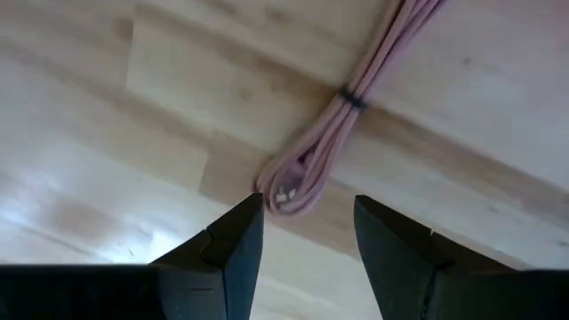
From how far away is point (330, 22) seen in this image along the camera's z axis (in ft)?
0.377

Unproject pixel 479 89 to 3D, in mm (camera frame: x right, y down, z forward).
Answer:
(81, -31, 119)

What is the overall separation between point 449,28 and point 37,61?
189mm

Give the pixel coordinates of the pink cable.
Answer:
(333, 142)

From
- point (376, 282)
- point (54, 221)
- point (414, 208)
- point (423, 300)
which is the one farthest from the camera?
point (54, 221)

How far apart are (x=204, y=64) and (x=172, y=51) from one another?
0.051ft

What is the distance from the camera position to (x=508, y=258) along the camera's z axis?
0.156 metres

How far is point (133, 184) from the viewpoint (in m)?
0.168

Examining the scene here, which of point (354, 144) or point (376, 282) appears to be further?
point (354, 144)

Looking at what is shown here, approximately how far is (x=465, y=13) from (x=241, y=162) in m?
0.115

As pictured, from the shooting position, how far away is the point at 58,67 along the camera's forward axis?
140 mm

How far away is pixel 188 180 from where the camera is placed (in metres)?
0.161

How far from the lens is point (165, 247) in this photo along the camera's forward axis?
0.620 ft

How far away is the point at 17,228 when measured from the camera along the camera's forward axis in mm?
202

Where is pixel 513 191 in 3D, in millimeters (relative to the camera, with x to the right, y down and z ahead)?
(110, 14, 138)

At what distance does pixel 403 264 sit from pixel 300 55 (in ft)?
0.297

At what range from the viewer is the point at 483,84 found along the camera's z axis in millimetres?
118

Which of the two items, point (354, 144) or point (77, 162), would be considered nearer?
point (354, 144)
